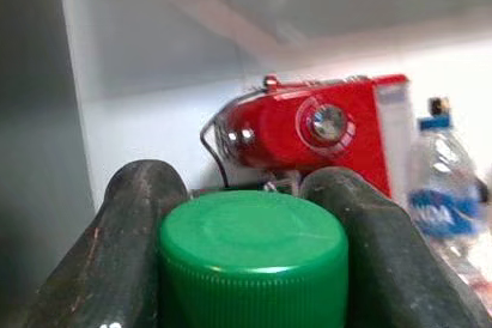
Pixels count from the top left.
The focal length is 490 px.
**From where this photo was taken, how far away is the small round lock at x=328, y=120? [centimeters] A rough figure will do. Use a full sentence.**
From where the picture was taken, the small round lock at x=328, y=120 is about 63 centimeters away.

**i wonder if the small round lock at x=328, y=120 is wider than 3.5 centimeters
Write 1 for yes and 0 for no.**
1

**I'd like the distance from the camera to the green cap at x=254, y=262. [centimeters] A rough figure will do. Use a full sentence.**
From where the picture was taken, the green cap at x=254, y=262 is about 6 centimeters away.

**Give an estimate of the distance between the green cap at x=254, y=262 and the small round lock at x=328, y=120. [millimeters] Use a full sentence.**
A straight line from the green cap at x=254, y=262 to the small round lock at x=328, y=120 would be 589 millimeters long.

